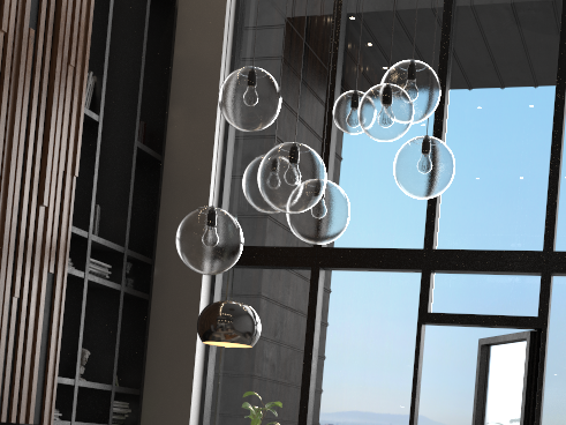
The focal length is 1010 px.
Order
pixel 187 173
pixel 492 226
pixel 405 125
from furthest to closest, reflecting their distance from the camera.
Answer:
pixel 187 173 > pixel 492 226 > pixel 405 125

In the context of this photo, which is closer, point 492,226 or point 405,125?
point 405,125

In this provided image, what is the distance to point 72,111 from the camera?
263 inches

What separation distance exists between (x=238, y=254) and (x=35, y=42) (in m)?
3.27

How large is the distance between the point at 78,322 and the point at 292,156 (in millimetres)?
3924

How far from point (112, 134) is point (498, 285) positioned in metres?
3.08

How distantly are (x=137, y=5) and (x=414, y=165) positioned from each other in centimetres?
462

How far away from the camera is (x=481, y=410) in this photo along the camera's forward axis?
7.75 metres

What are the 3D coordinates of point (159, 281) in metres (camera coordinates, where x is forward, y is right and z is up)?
(7.96, -0.97, -0.54)

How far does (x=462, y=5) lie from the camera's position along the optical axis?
7.92 meters

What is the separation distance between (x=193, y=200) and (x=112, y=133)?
0.78 m

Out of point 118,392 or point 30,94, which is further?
point 118,392

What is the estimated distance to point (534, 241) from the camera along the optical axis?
7.30 meters

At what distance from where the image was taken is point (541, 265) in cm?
714

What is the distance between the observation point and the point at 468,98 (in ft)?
25.4

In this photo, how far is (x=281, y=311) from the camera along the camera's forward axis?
7842mm

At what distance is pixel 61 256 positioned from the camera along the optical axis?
6491mm

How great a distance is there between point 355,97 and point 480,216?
3.63 metres

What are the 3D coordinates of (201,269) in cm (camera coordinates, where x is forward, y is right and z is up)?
(355, -29, -20)

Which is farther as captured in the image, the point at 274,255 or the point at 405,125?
the point at 274,255

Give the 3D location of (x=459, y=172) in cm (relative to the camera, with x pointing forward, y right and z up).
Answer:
(761, 130, 28)

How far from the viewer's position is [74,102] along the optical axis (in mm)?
6690

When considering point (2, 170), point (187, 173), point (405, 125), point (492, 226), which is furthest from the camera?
point (187, 173)
